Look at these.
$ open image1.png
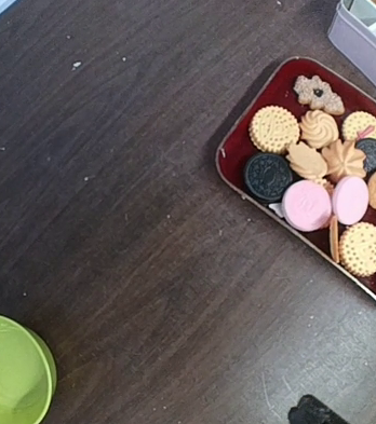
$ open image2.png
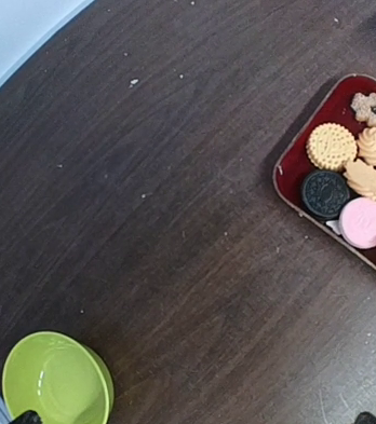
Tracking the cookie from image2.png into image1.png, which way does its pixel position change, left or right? Left.
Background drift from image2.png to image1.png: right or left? Left.
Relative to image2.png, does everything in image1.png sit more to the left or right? Left.
